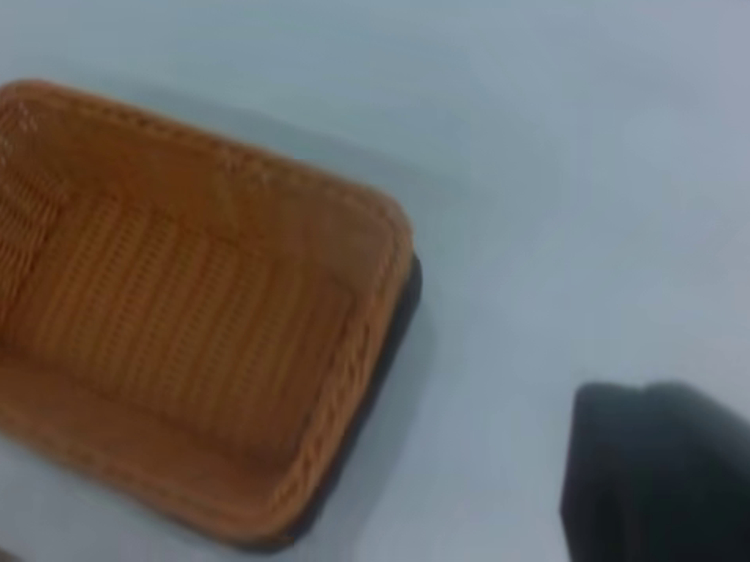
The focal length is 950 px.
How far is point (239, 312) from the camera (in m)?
0.610
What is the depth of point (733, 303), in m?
0.606
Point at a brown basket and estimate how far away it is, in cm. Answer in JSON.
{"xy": [145, 293], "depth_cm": 62.9}
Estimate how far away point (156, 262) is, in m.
0.638
